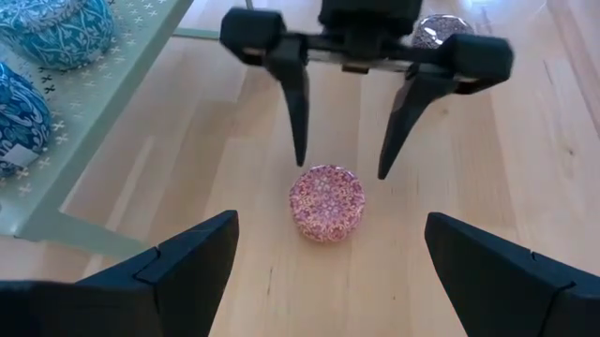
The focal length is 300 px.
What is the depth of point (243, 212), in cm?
28.5
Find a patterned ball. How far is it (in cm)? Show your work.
Location: (325, 192)
Edges: (327, 166), (327, 241)
Size in pixels = 241 - 166 = 75 px
Physical size ≈ 6.3 cm
Depth = focal length · physical size / size in pixels = 300 · 6.3 / 75 = 25.2 cm
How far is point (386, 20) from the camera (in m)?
0.19
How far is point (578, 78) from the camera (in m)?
0.33
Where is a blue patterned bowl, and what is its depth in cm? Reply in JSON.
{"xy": [57, 32], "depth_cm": 16.8}
